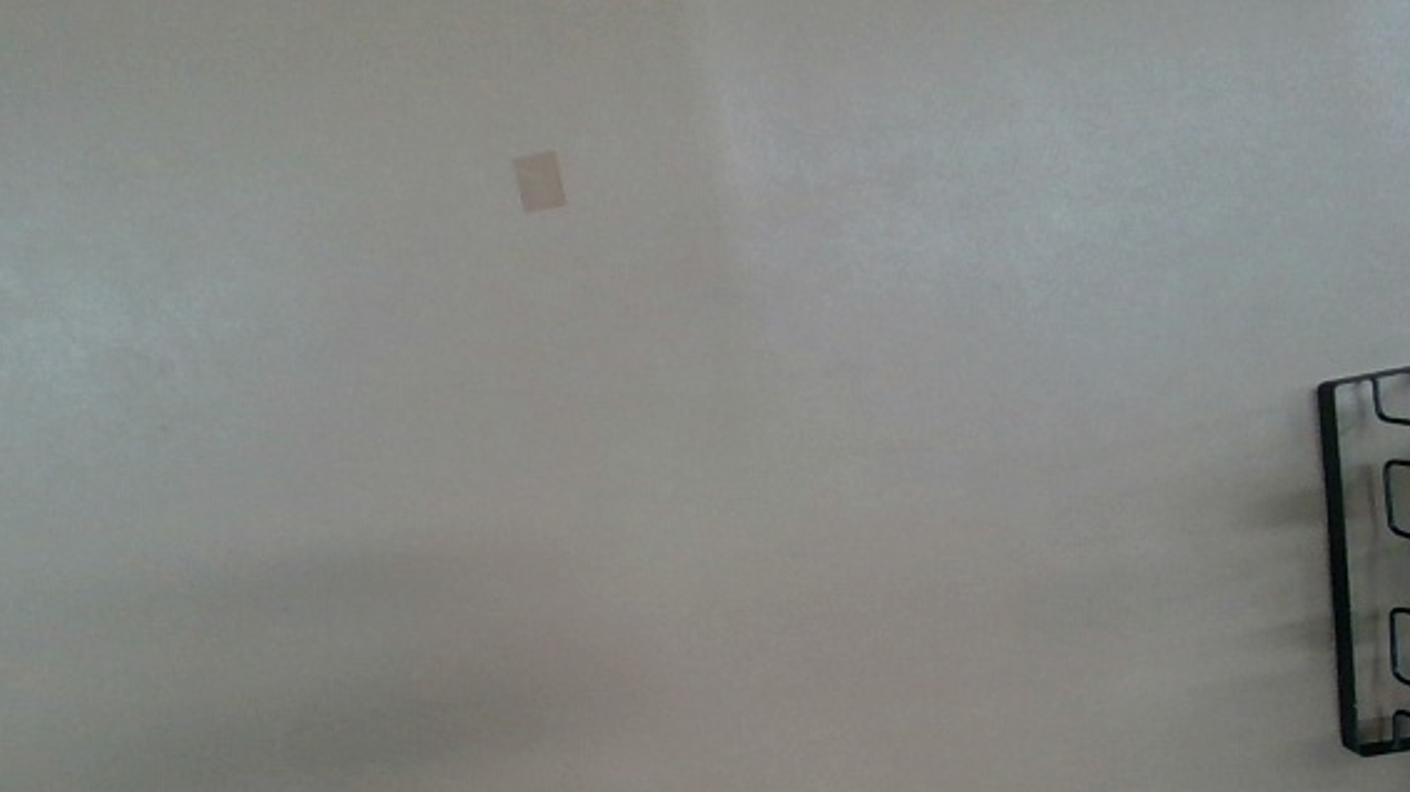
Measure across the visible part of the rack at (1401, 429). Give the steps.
Physical size ≈ 23.0 cm
Opposite edges: (1402, 367), (1402, 750)
Size in the image = 750 - 367 = 383 px
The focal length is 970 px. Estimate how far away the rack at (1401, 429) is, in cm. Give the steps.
Distance from the camera = focal length * physical size / size in the image = 970 * 23.0 / 383 = 58.3 cm
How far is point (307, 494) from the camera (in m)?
0.55
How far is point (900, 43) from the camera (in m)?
0.52
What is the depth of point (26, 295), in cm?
52.7
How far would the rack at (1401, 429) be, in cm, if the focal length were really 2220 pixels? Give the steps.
Distance from the camera = focal length * physical size / size in the image = 2220 * 23.0 / 383 = 133.3 cm
